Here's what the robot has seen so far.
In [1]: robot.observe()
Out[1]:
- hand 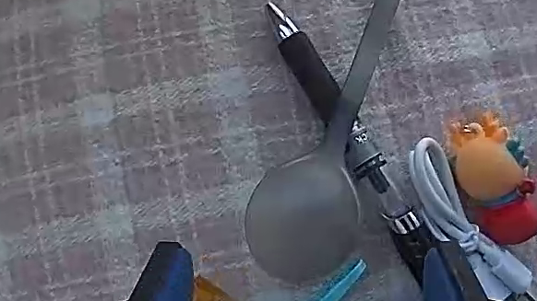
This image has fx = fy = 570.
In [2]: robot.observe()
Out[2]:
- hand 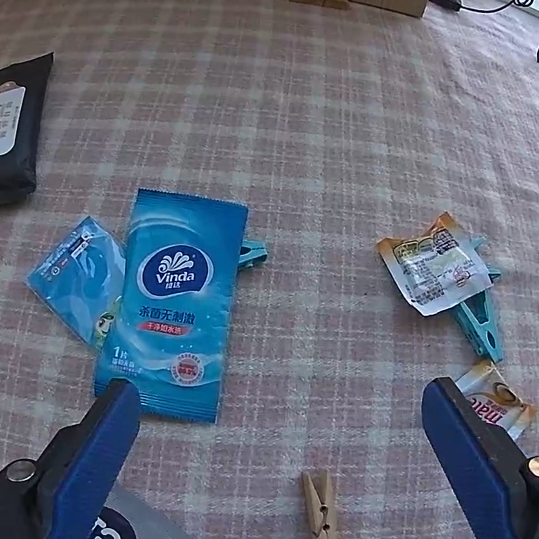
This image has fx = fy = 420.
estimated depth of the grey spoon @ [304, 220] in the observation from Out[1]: 201 millimetres.
